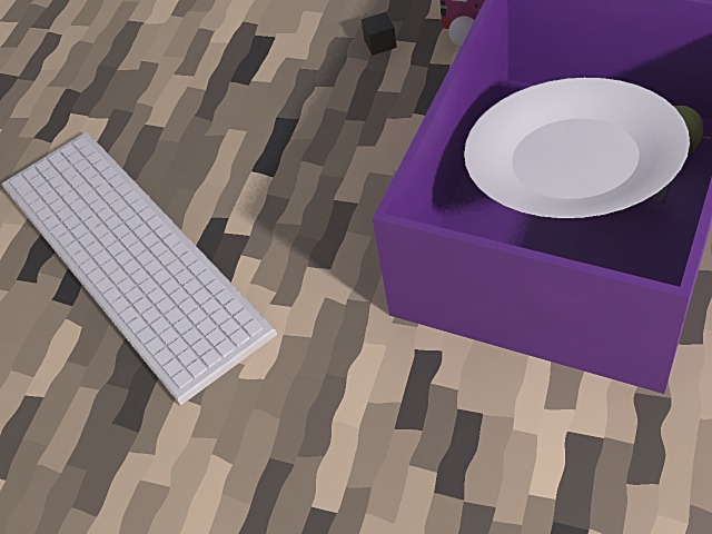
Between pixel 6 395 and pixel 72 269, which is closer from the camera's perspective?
pixel 6 395

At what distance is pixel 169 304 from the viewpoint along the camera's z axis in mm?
1108

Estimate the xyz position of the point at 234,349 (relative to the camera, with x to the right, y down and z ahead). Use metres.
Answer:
(-0.133, 0.090, 1.063)

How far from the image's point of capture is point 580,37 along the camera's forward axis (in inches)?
46.19

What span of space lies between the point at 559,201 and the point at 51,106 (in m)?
0.749

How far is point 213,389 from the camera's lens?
1053 millimetres

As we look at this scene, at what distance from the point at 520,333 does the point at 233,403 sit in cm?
31.1

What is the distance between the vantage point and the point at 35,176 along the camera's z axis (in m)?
1.260

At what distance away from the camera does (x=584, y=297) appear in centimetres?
90.8

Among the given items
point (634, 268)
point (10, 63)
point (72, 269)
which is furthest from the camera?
point (10, 63)

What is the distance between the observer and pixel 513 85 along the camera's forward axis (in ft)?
4.159

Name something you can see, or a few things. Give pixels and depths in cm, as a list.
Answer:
- plate (576,147): 104.5 cm
- ball (460,29): 129.8 cm
- block (378,33): 131.6 cm
- keyboard (139,267): 114.6 cm

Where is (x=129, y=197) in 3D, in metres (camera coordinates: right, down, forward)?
(-0.282, -0.087, 1.215)

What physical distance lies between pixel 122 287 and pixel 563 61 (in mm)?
603

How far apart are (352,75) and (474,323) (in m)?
0.457

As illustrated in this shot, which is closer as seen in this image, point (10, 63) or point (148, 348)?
point (148, 348)

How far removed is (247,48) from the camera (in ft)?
4.537

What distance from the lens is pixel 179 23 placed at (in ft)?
4.709
